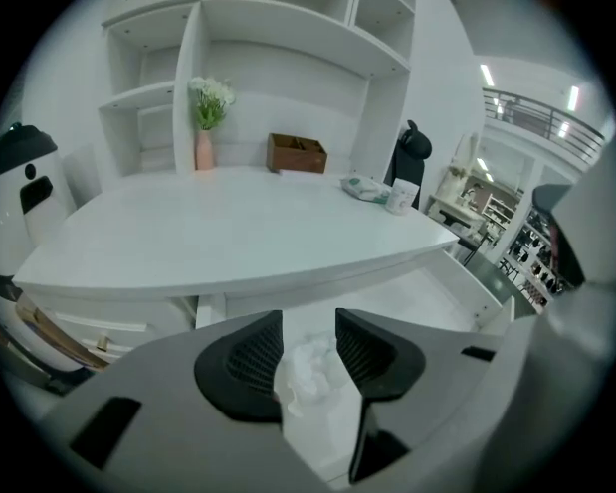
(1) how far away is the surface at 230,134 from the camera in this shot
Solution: 17.7 in
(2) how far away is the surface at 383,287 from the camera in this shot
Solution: 11.9 in
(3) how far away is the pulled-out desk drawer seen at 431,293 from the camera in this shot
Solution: 11.9 in
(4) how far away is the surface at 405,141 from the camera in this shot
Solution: 24.0 in
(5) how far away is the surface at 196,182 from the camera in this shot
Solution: 11.8 in
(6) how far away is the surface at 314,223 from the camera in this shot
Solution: 8.6 in
